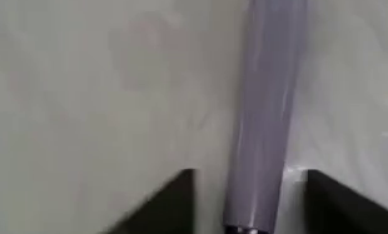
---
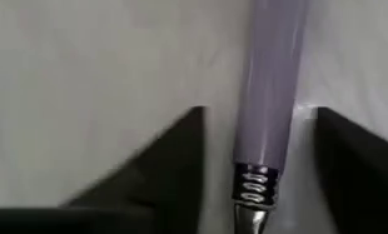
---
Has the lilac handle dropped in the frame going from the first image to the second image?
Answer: no
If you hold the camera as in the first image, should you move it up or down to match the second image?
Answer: down
